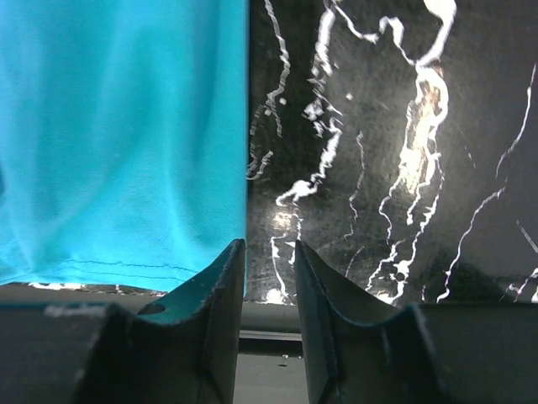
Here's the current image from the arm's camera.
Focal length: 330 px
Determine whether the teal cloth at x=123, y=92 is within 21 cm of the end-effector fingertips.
Yep.
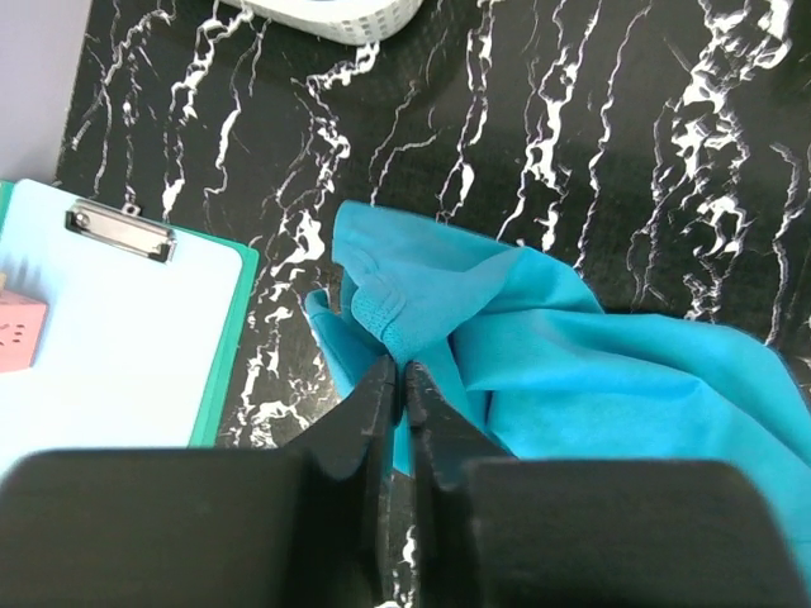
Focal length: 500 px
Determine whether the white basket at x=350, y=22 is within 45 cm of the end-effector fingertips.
Yep.
